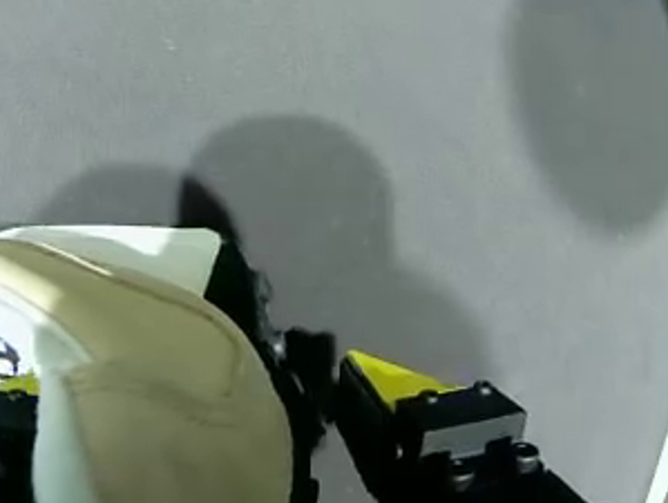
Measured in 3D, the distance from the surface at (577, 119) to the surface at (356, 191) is 11.1 cm.
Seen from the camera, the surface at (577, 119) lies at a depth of 18.6 cm.
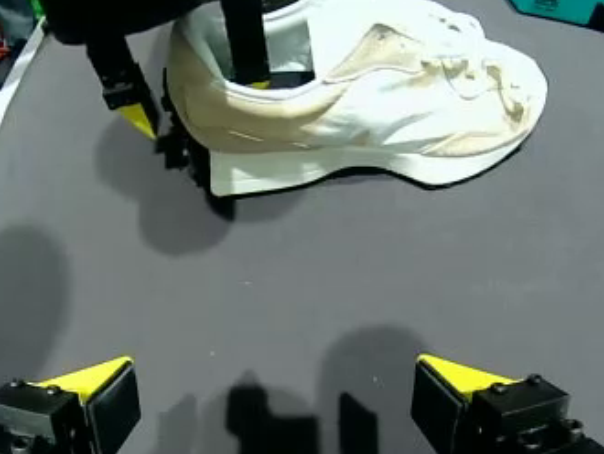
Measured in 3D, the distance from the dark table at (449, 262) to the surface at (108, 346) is 23.2 cm.
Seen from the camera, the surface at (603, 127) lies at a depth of 30.2 cm.
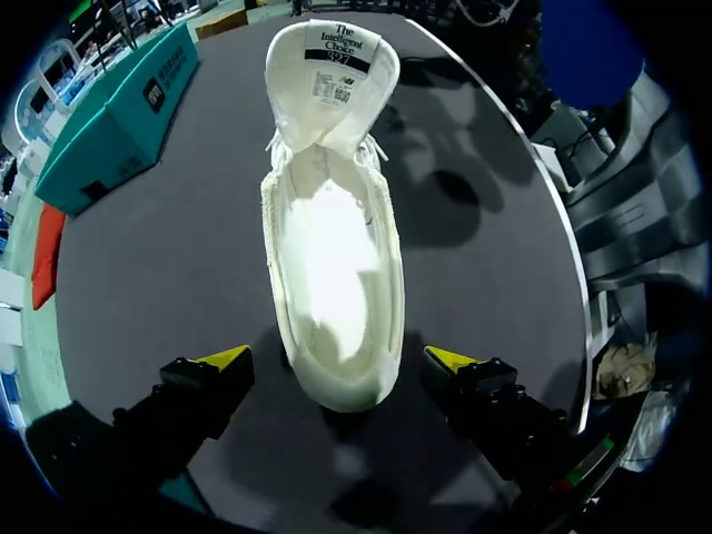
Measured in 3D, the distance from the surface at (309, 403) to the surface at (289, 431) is 4.0 cm.
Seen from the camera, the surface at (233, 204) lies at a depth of 23.3 cm.
